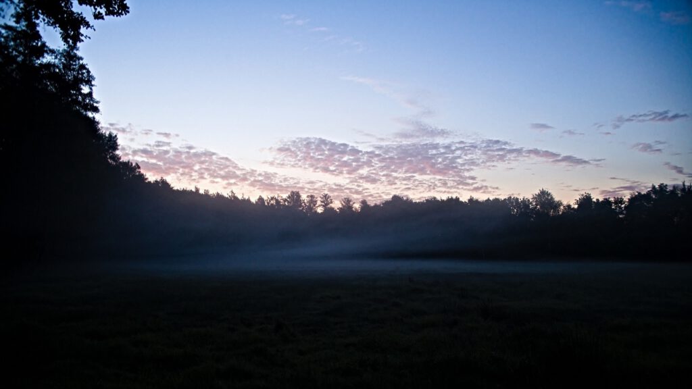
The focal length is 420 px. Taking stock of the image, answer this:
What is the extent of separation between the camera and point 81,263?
48.2m

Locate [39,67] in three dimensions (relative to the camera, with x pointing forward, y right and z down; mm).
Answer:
(27703, -20293, -8435)

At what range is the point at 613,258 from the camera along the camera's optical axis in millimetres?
73562

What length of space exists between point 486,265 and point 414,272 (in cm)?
2286

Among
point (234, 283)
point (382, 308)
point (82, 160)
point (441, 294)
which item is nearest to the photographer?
point (382, 308)

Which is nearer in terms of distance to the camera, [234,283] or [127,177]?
[234,283]

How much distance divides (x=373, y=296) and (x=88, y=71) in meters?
34.4

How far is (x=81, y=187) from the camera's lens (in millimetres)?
38594

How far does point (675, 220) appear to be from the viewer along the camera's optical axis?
78.8m

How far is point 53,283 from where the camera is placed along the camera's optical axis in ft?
78.7

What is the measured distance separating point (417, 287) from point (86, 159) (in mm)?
31303

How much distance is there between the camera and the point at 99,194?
43438mm

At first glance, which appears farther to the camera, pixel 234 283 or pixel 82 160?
pixel 82 160

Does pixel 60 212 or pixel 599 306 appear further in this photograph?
pixel 60 212

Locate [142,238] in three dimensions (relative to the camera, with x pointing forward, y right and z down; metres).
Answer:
(73.31, -35.59, 7.64)

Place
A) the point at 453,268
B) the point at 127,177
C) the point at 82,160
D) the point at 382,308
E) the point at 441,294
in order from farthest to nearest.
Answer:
the point at 127,177, the point at 453,268, the point at 82,160, the point at 441,294, the point at 382,308

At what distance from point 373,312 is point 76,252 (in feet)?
177

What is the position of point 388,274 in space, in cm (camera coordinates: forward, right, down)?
(3581, 362, 685)

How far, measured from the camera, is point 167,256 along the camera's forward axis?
239ft

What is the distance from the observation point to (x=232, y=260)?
228ft

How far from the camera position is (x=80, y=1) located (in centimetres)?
1143

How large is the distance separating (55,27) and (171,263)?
4698 cm

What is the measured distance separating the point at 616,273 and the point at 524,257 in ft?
139
